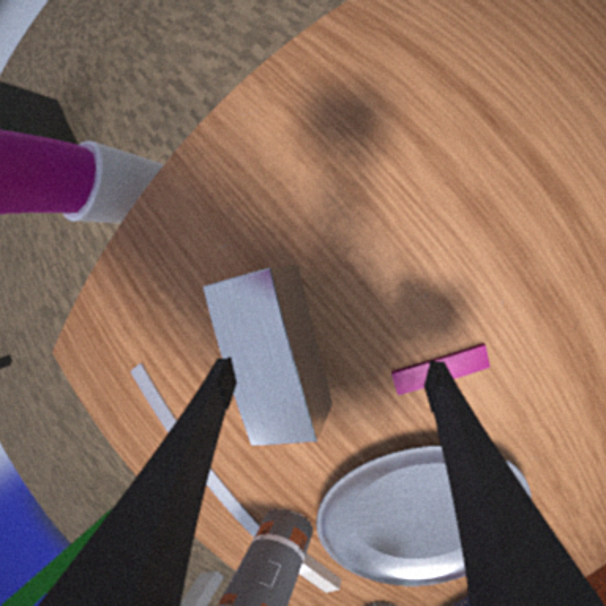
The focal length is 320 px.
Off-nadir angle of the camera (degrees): 17
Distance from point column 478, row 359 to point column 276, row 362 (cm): 15
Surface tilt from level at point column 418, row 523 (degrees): 0
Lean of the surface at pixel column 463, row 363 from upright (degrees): 89
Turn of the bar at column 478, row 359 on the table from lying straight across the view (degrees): 20
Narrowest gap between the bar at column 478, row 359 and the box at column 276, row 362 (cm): 5
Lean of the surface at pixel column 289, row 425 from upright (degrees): 90
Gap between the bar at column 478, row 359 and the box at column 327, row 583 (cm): 23
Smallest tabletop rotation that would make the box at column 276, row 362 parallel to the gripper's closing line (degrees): 76
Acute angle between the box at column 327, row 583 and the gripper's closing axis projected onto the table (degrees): 49
